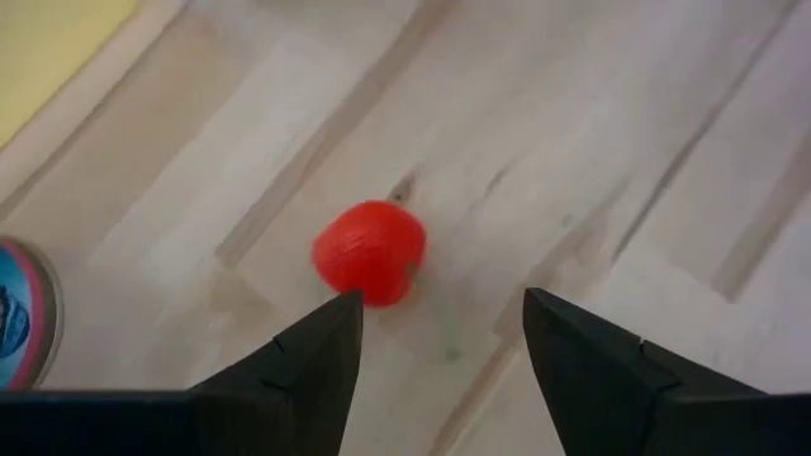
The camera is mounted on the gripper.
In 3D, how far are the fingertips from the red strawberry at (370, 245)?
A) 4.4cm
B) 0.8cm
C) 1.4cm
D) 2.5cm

A

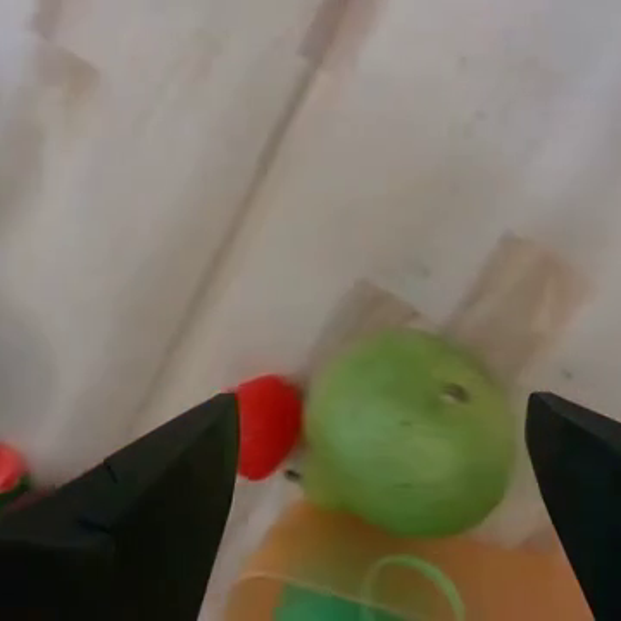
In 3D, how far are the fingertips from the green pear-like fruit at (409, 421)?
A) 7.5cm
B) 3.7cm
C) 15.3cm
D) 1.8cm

A

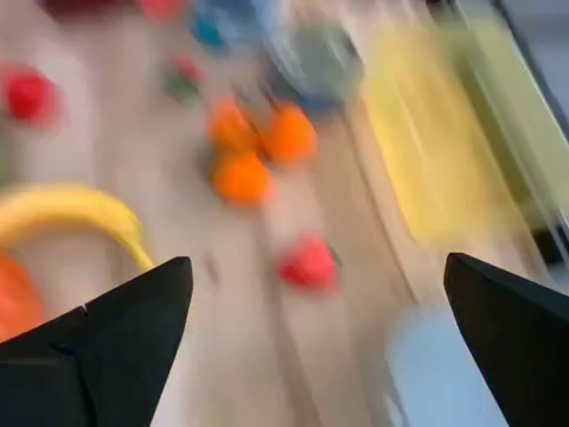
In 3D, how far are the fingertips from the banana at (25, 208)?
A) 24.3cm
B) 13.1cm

A

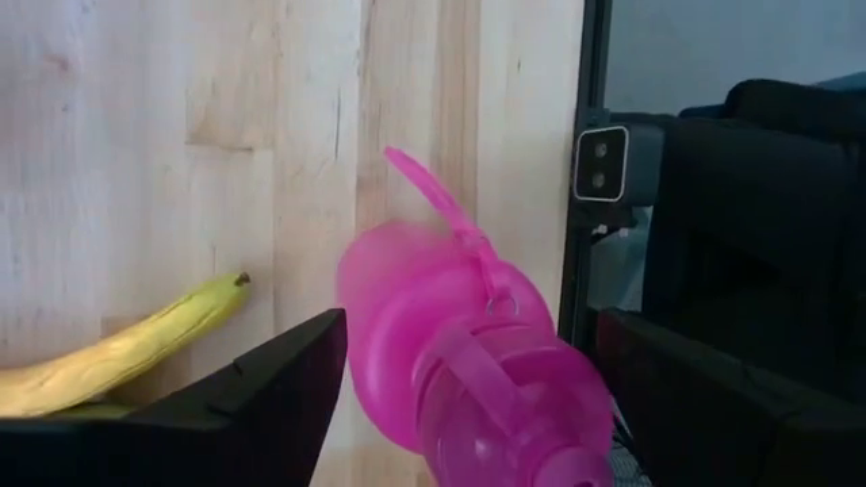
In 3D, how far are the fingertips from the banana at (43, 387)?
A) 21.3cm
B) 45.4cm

A

